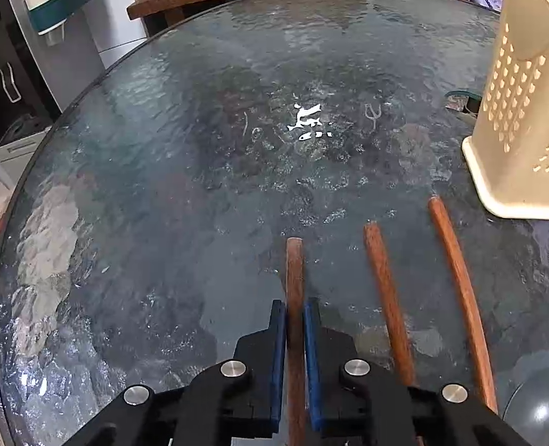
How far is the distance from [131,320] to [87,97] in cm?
27.2

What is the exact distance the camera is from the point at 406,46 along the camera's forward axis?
0.259 metres

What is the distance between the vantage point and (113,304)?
146 millimetres

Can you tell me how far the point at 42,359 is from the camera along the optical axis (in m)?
0.131

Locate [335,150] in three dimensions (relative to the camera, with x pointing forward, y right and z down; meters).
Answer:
(0.184, 0.037, -0.044)

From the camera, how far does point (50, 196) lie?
0.203 m

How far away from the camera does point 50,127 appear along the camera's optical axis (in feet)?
1.947

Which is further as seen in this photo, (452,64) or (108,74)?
(108,74)

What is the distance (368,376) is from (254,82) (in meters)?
0.234

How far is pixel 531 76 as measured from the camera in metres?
0.087

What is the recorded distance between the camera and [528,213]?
0.440 feet

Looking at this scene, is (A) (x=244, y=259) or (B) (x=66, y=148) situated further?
(B) (x=66, y=148)

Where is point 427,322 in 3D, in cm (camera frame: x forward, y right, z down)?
(12.0, 6.6, 4.3)

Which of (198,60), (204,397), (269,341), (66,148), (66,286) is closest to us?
(204,397)

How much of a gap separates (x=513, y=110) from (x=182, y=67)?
0.286 meters

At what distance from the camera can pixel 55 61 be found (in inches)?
21.18

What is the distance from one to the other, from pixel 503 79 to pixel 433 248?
3.73 inches

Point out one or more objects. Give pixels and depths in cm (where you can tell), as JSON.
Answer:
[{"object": "wooden chopstick", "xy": [295, 272], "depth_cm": 14.2}, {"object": "glass tabletop", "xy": [173, 168]}]
